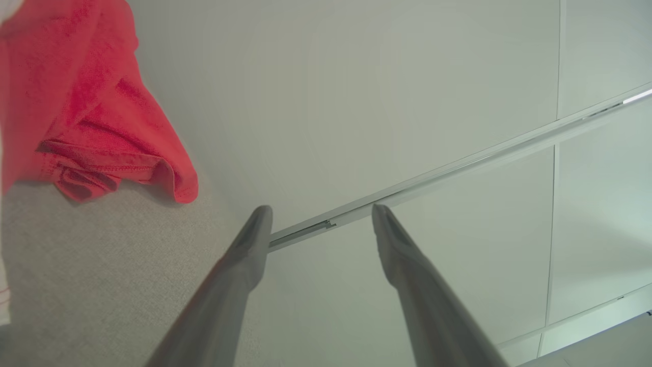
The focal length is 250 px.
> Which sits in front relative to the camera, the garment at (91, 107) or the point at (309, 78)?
the garment at (91, 107)
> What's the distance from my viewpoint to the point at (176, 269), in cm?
24.4 centimeters
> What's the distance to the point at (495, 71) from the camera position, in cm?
63.9 centimeters
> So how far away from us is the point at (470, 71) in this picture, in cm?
64.1 centimeters
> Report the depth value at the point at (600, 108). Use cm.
64.1 centimeters
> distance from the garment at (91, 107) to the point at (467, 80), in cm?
74.9 centimeters
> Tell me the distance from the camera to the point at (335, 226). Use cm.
78.5 centimeters
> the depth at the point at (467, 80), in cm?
65.1 centimeters
